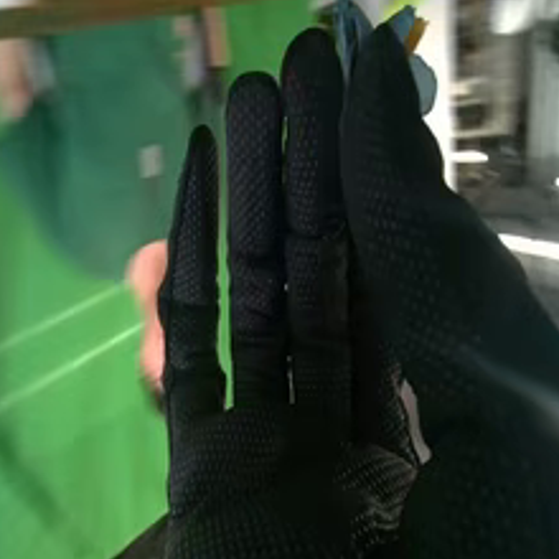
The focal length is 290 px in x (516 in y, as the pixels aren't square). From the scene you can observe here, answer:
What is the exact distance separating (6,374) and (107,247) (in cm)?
67.8

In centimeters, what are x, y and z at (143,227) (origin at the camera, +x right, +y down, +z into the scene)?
(-36.5, -7.9, 76.9)

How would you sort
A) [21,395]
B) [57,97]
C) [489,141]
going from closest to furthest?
[57,97] → [21,395] → [489,141]

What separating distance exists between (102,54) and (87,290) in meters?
0.678

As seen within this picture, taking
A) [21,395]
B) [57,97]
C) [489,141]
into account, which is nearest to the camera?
[57,97]

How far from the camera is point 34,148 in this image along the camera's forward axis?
0.651 metres

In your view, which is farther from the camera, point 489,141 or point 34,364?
point 489,141

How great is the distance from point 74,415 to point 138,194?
793mm

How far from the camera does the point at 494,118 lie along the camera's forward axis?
148.32 inches

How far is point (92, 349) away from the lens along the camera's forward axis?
117.8 cm

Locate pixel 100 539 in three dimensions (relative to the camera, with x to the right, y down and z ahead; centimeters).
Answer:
(-82.0, 67.1, 130.5)

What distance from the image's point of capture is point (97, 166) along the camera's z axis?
69.0cm

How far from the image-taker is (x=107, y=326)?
1196 mm

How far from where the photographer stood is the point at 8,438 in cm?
108.9

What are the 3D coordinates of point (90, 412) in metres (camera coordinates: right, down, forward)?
(-0.806, 0.320, 1.215)

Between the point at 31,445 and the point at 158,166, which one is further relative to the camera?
the point at 31,445

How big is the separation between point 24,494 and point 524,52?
17.315 ft

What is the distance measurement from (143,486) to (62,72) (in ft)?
3.622

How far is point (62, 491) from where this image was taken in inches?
47.68

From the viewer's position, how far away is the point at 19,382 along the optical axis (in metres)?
1.069

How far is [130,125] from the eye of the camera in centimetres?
70.7

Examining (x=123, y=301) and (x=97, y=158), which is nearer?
(x=97, y=158)

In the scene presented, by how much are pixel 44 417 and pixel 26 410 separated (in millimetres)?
59
